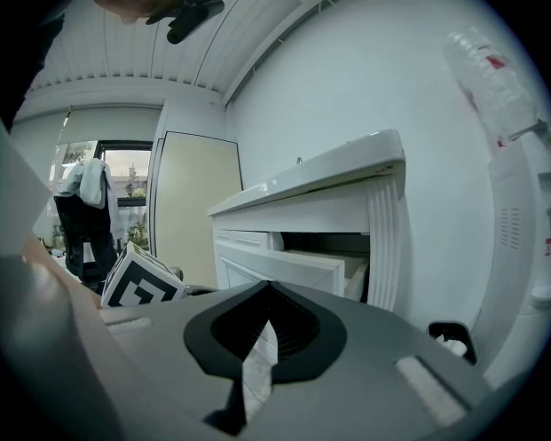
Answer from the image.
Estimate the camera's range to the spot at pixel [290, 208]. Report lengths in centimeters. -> Relative to the camera, the spot at pixel [290, 208] sits at a depth of 35.6 cm.
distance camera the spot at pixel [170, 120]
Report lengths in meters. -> The camera is separated from the spot at pixel [170, 120] by 1.374 m.
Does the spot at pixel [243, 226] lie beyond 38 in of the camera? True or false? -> False
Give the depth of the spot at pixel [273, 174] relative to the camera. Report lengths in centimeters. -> Measured from the camera, the spot at pixel [273, 174] is 111.8 cm away.
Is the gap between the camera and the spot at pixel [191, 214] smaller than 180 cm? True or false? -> True
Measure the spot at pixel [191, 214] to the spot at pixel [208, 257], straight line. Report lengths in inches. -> As the crow flies, the spot at pixel [191, 214] to the spot at pixel [208, 257] is 18.1 in.
